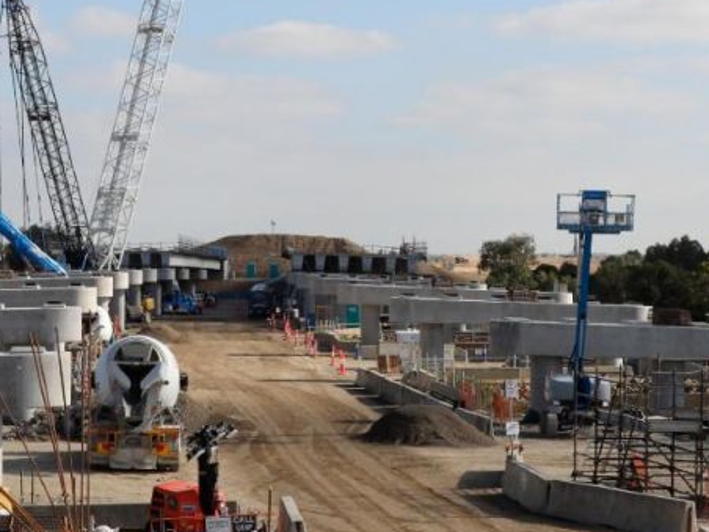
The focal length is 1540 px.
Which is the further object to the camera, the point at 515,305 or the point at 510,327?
the point at 515,305

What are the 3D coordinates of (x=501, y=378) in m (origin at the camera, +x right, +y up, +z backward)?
(5.91, -4.56, -62.24)

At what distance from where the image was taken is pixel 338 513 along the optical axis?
31.5 meters

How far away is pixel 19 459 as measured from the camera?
39544mm

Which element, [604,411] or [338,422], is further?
[338,422]

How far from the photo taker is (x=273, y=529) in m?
29.0

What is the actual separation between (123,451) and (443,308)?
26.4 metres

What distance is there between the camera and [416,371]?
6194 centimetres

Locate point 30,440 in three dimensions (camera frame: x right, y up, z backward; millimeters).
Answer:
(-8872, -4773, -41823)

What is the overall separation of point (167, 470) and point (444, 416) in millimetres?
10368

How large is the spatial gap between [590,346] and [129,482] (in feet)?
56.3

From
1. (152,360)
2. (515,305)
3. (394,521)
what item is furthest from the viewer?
(515,305)

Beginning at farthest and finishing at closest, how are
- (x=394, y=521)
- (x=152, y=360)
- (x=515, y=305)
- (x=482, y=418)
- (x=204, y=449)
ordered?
1. (x=515, y=305)
2. (x=482, y=418)
3. (x=152, y=360)
4. (x=394, y=521)
5. (x=204, y=449)

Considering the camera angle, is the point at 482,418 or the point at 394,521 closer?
the point at 394,521

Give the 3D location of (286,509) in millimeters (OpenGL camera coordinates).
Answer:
(-1098, -3910, -24663)

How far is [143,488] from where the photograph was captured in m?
34.4

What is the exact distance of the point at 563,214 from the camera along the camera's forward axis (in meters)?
49.1

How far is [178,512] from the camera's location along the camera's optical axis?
22.5 meters

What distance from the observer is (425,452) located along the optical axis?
137 ft

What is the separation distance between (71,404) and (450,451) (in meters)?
10.9

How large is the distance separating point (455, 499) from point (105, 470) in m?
9.12

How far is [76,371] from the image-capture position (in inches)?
1723

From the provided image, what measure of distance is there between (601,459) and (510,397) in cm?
1279
